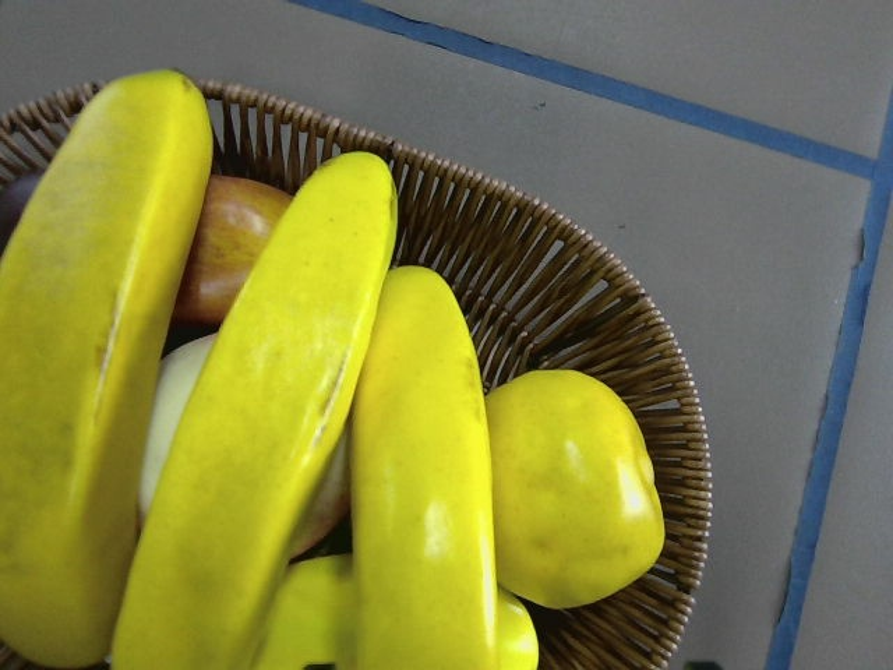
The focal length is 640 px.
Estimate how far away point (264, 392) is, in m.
0.159
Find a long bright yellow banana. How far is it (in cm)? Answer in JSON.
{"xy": [405, 600], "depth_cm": 15.7}
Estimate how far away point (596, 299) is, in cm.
24.5
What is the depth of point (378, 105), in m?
0.284
